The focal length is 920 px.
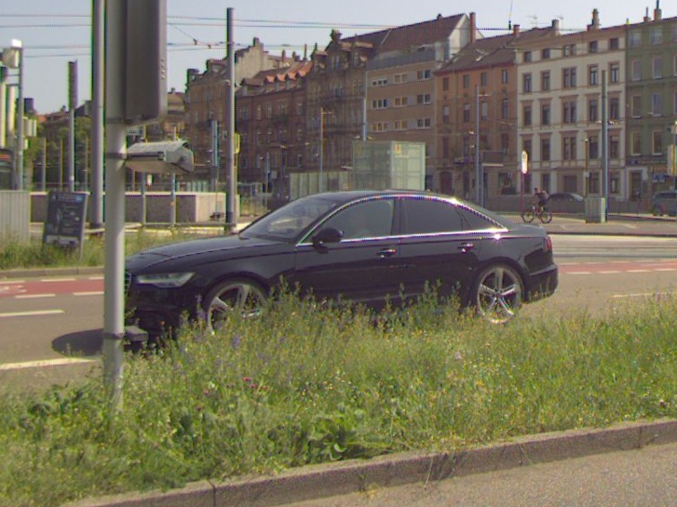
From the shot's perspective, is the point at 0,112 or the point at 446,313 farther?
the point at 0,112

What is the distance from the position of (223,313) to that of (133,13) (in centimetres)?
245

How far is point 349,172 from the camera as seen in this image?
182ft

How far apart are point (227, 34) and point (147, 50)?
26.4 m

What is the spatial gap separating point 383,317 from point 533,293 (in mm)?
1549

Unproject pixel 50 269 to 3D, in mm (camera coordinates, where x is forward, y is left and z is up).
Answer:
(15086, 4430, -193)

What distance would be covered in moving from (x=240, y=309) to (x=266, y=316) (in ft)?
1.35

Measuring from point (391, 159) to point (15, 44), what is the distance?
33158mm

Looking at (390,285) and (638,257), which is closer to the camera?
(390,285)

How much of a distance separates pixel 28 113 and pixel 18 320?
1304cm

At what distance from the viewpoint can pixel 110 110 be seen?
17.4 feet

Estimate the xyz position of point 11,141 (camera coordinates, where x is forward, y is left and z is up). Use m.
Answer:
(21.65, 7.29, 2.48)

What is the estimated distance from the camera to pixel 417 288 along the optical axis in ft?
24.9

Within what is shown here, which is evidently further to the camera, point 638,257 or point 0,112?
point 0,112

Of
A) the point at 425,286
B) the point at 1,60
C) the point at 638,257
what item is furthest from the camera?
the point at 1,60

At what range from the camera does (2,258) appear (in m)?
15.9

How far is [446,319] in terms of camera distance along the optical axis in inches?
301

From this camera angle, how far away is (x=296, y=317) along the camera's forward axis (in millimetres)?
7194

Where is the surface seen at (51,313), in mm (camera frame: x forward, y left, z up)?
(10530, 3073, -599)

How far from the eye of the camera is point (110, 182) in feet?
17.4

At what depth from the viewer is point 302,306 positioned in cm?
736

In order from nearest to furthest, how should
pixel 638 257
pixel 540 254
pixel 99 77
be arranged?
pixel 99 77
pixel 540 254
pixel 638 257

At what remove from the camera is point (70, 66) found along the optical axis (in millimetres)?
15879
